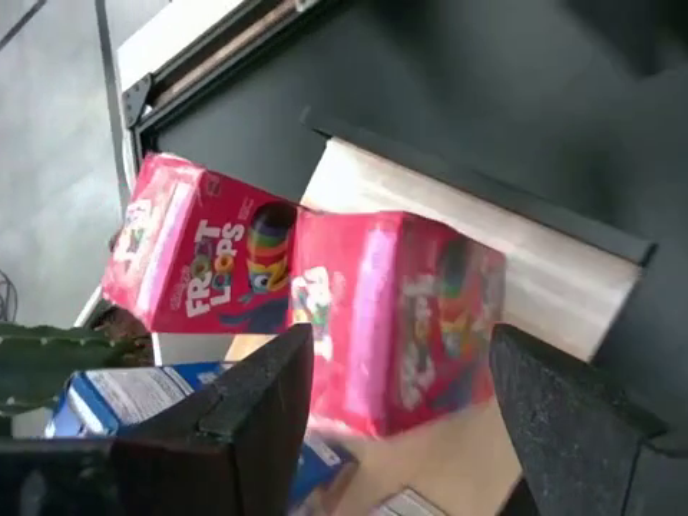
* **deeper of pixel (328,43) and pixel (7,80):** Pixel (7,80).
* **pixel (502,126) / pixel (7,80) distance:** 3.203 metres.
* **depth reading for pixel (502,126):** 0.394 metres.
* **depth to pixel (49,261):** 2.243 metres.
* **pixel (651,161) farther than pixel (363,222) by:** 0.177 metres.
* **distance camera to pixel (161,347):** 0.379 metres.
